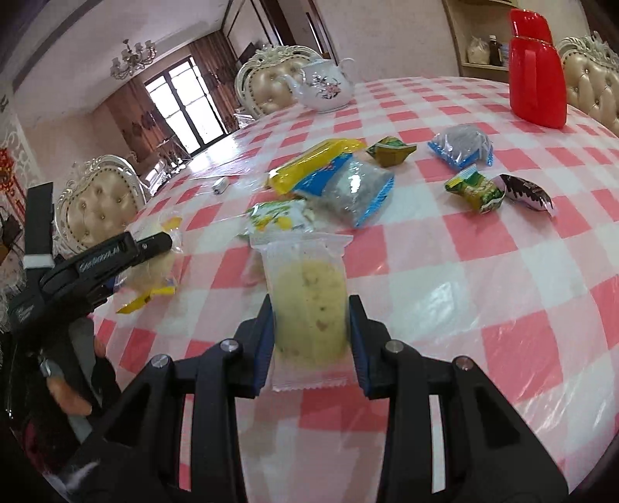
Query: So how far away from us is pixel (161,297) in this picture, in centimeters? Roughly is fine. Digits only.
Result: 23
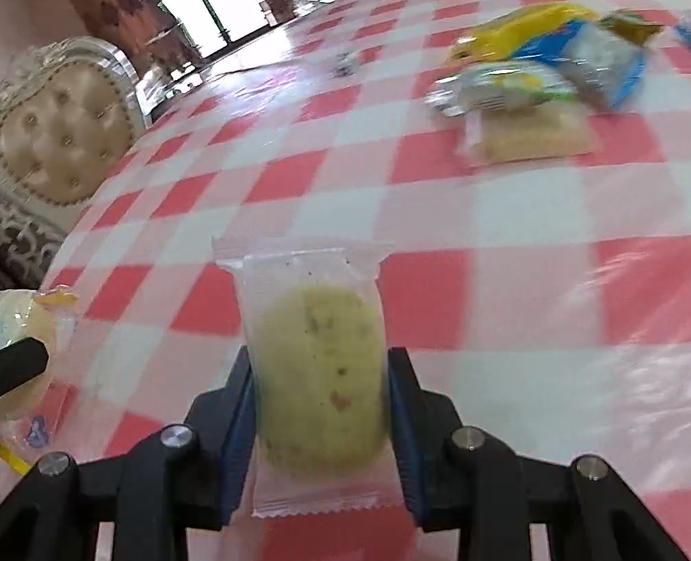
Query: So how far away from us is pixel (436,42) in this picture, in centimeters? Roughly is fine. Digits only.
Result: 38
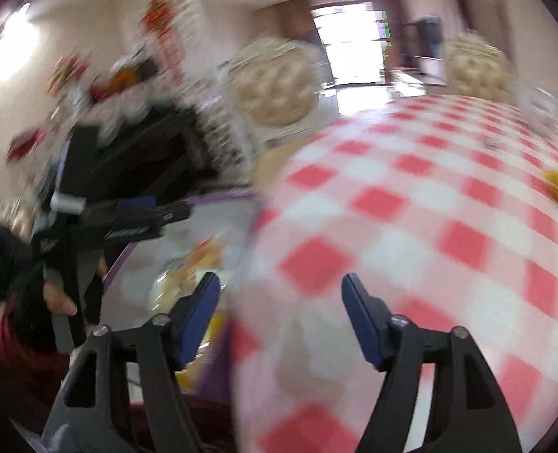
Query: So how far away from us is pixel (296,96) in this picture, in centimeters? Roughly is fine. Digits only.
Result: 99
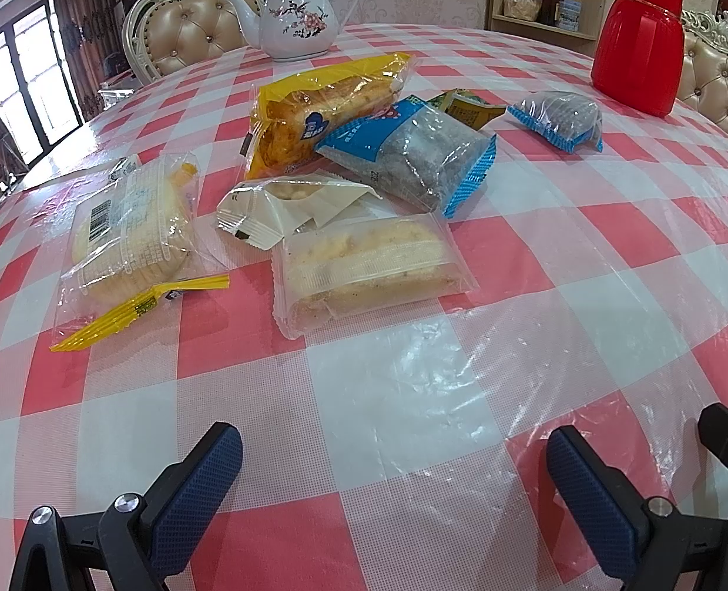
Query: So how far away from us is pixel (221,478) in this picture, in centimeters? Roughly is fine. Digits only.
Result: 9
